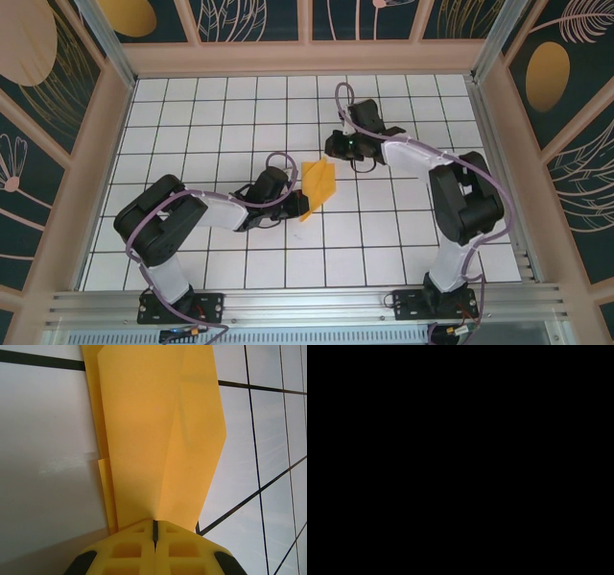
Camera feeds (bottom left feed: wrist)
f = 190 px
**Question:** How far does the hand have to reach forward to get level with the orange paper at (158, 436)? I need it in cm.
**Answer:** 2.4

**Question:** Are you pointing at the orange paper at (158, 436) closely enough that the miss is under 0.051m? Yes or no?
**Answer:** yes

